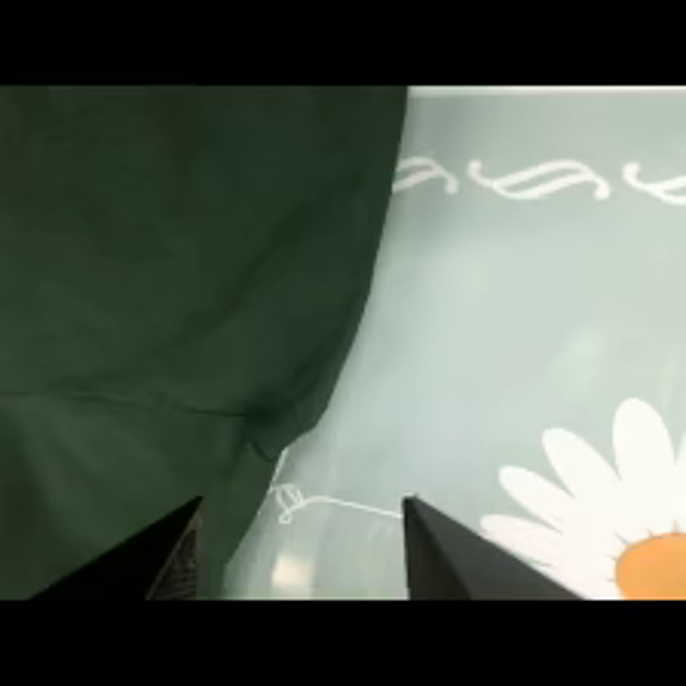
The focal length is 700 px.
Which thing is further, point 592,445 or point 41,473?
point 41,473

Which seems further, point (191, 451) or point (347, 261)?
point (191, 451)

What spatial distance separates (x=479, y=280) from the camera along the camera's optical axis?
0.191 metres

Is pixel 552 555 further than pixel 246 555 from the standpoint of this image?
No

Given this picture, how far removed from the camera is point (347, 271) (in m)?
0.207

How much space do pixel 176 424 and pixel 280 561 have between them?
0.075m

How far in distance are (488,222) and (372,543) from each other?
13.8 centimetres

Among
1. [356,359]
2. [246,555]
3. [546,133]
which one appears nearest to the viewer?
[546,133]

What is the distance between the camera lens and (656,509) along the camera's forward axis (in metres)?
0.206

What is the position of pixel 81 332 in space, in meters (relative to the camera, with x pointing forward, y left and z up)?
(0.271, 0.084, 0.019)

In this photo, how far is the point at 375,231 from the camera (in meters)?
0.195

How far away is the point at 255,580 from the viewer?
31.5cm

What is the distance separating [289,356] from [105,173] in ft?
0.274

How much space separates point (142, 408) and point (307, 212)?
0.123 m

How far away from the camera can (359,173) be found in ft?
0.617

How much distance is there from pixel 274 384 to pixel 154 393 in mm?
57

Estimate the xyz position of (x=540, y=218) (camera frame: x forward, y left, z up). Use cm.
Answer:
(17.5, -6.0, 4.0)

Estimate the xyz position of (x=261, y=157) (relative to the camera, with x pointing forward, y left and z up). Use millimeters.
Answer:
(198, 10, 63)

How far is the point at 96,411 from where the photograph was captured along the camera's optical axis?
30.0 cm

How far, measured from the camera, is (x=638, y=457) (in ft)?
0.653

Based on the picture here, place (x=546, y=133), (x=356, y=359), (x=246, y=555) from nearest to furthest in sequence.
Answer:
1. (x=546, y=133)
2. (x=356, y=359)
3. (x=246, y=555)

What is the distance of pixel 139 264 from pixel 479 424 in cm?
12.5

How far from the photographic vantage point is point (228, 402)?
0.854ft
